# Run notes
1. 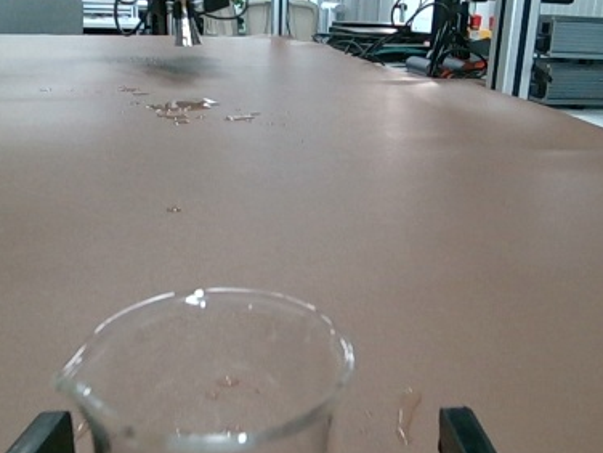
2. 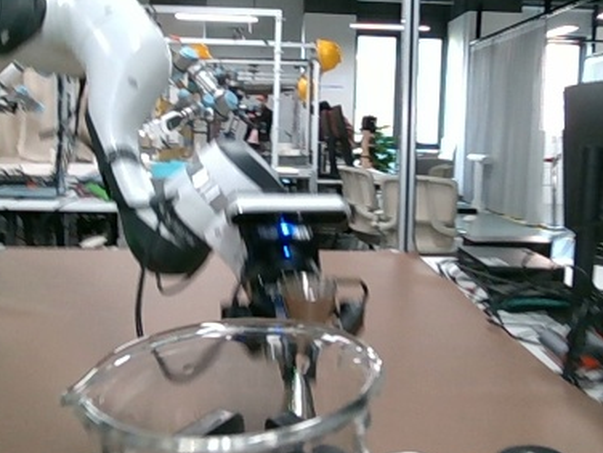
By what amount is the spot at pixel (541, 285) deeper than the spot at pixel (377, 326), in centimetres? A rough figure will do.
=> 23
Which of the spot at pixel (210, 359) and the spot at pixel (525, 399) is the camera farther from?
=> spot at pixel (525, 399)
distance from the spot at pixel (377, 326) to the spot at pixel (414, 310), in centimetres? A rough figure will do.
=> 13
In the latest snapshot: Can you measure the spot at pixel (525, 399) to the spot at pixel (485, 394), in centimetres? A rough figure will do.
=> 5
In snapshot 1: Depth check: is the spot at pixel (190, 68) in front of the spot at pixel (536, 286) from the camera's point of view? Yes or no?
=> No.
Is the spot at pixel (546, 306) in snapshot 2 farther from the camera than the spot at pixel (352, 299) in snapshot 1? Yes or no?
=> Yes.
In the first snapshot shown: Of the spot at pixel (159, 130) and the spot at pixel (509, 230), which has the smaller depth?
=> spot at pixel (509, 230)
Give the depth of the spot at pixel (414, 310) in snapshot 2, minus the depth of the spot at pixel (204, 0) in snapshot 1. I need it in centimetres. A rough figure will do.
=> 32
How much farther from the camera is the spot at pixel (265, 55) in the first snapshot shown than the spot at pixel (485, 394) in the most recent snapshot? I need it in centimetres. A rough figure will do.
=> 45
